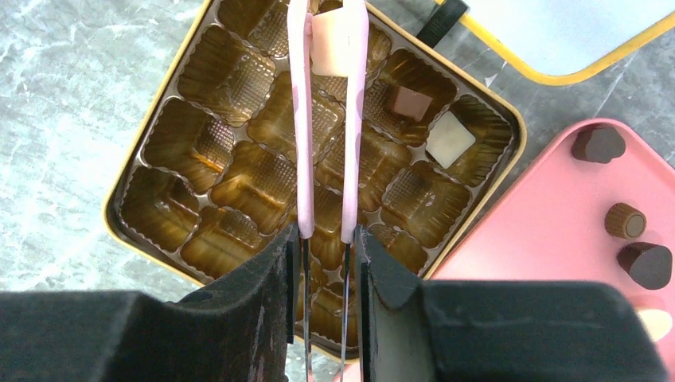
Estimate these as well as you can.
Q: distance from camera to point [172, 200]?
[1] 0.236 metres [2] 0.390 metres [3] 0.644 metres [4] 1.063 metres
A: [1] 0.236 metres
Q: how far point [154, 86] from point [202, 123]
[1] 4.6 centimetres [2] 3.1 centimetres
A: [1] 4.6 centimetres
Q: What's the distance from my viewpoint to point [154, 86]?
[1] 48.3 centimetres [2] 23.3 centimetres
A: [2] 23.3 centimetres
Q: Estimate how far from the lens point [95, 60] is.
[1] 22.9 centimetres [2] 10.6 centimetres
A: [1] 22.9 centimetres
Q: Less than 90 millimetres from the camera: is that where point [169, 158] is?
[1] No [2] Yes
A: [1] No
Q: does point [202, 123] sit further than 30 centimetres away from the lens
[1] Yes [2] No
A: [2] No
